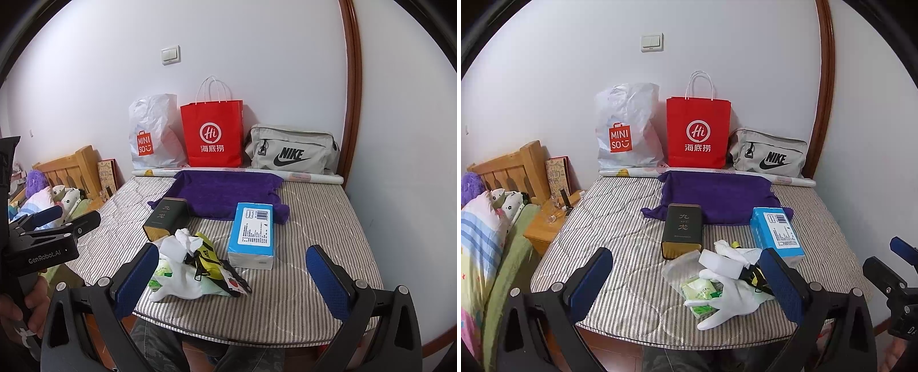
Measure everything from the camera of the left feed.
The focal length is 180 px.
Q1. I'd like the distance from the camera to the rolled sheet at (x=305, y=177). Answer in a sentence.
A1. Measured from the camera, the rolled sheet at (x=305, y=177) is 61.0 centimeters away.

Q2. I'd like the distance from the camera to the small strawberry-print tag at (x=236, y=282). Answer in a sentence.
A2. Measured from the camera, the small strawberry-print tag at (x=236, y=282) is 29.2 centimeters away.

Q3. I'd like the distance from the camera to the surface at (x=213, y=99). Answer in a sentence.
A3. Measured from the camera, the surface at (x=213, y=99) is 68.2 centimeters away.

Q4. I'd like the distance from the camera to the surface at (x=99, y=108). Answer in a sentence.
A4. Measured from the camera, the surface at (x=99, y=108) is 71.7 centimeters away.

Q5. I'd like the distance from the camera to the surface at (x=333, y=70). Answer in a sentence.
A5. Measured from the camera, the surface at (x=333, y=70) is 52.8 centimeters away.

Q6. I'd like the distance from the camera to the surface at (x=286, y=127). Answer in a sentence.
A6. Measured from the camera, the surface at (x=286, y=127) is 61.8 centimeters away.

